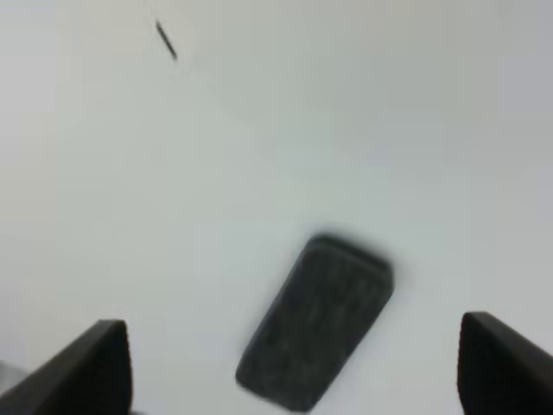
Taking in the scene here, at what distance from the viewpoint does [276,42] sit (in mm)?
274

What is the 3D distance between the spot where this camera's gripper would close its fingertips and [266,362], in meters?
0.205

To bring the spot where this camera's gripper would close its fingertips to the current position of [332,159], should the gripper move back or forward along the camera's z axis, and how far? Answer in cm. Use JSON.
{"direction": "forward", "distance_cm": 16.5}

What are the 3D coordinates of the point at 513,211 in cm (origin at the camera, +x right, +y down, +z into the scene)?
(12.6, 0.0, 27.8)

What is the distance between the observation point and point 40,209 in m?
0.314

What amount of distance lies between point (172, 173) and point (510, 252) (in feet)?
0.628

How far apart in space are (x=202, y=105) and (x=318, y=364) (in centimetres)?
16.5

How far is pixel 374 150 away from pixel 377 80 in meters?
0.036

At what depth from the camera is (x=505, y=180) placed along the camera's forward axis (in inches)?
10.83

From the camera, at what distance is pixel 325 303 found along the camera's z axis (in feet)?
0.978

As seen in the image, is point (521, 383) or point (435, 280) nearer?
point (521, 383)

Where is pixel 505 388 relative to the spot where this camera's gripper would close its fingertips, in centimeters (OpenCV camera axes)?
(3.8, 0.2, -2.2)

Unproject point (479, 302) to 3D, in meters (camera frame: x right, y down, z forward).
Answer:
(0.115, 0.051, 0.293)

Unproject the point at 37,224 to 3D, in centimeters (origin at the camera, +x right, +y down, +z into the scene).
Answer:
(-14.3, 0.8, 31.7)

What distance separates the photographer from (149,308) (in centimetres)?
32.2

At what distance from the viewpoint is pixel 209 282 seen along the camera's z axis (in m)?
0.310

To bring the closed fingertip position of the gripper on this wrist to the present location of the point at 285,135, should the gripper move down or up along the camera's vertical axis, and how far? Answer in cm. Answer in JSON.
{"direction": "up", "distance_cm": 7.2}

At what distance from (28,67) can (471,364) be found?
277 millimetres

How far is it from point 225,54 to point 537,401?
0.770 feet

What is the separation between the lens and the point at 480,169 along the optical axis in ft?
0.904

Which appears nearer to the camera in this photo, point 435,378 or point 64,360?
point 64,360

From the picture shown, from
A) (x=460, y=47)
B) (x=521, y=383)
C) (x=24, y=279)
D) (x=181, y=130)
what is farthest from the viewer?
(x=24, y=279)

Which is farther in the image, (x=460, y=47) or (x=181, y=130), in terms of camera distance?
(x=181, y=130)

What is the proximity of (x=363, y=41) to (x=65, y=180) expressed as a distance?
7.30 inches

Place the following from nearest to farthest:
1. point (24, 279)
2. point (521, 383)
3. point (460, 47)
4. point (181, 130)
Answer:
point (521, 383)
point (460, 47)
point (181, 130)
point (24, 279)

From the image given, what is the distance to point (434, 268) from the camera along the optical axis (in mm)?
292

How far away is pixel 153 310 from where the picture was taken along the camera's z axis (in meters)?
0.322
